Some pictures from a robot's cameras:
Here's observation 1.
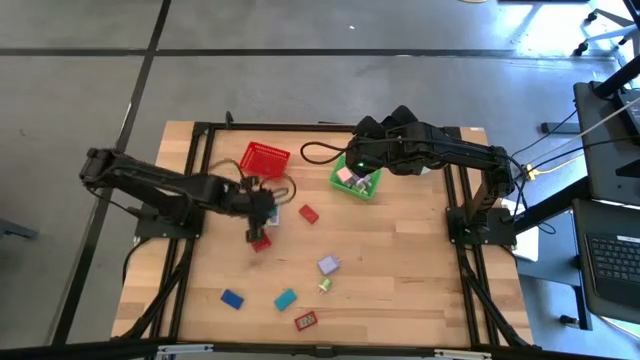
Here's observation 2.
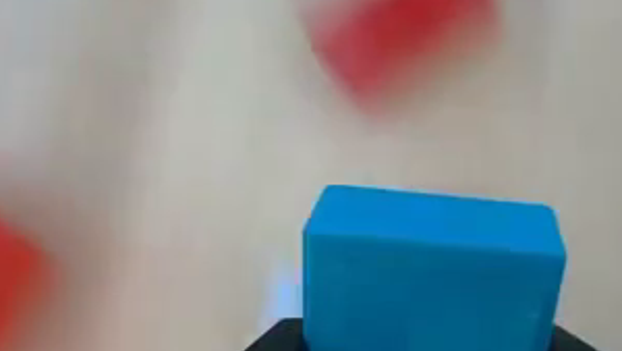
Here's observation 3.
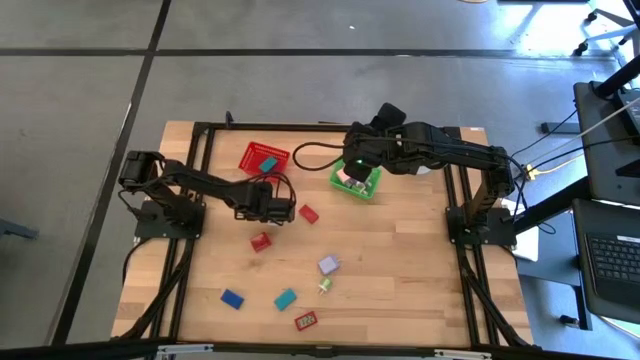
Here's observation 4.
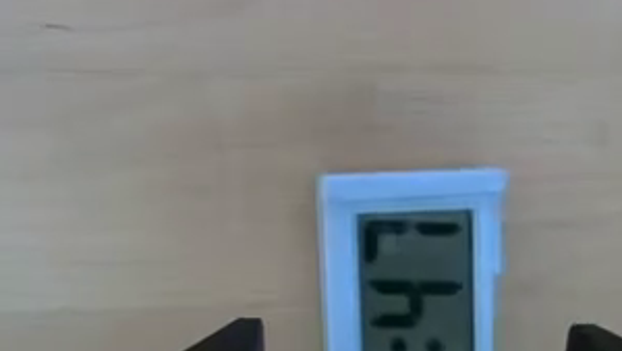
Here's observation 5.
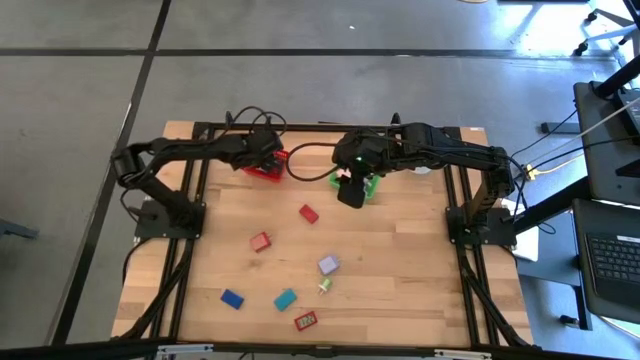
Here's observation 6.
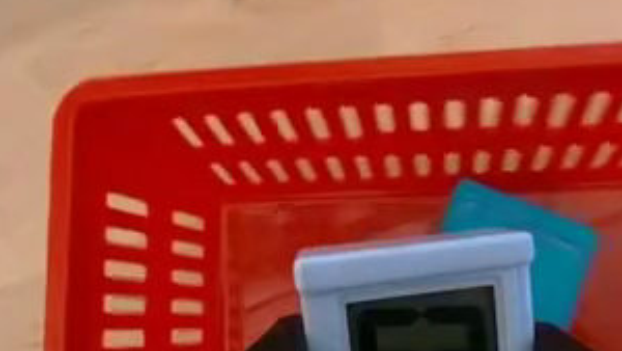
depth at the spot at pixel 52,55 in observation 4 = 13.6cm.
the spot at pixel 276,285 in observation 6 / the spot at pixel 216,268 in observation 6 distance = 1.6cm.
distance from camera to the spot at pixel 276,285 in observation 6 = 17.4cm.
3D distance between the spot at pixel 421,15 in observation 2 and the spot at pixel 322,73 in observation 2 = 4.4cm.
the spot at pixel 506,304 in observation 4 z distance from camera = 14.3cm.
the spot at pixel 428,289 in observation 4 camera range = 12.8cm.
